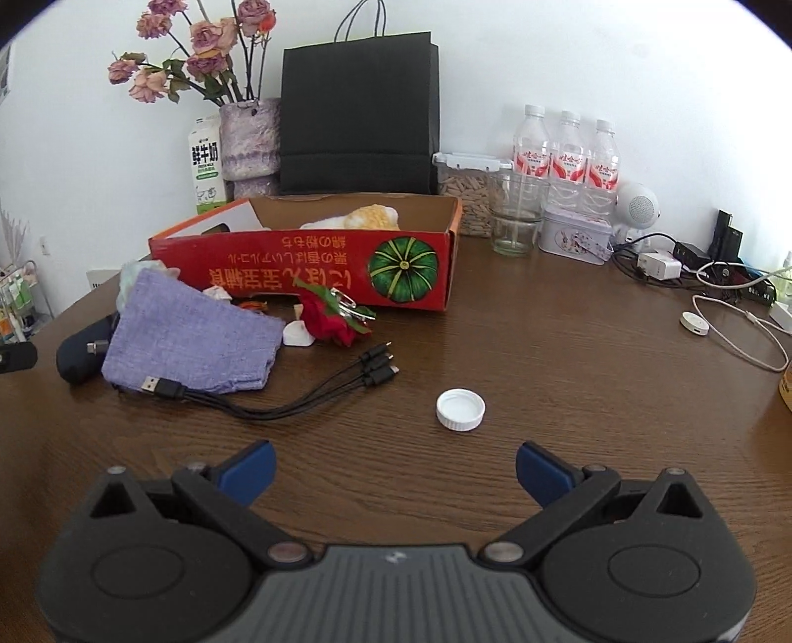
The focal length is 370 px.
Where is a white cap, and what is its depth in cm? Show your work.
Location: (460, 407)
Edges: (435, 406), (484, 414)
Size in the image = sqrt((484 - 435)^2 + (414 - 406)^2) = 50 px
Actual size ≈ 3.1 cm
Depth = focal length * actual size / size in the image = 370 * 3.1 / 50 = 22.9 cm
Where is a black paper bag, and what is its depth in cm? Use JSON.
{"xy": [358, 114], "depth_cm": 46.9}
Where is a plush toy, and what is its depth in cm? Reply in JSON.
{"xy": [369, 217], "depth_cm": 34.8}
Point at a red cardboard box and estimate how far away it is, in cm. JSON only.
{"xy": [317, 269], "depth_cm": 31.5}
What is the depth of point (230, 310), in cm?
29.2
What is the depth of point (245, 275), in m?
0.329
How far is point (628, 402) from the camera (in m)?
0.240
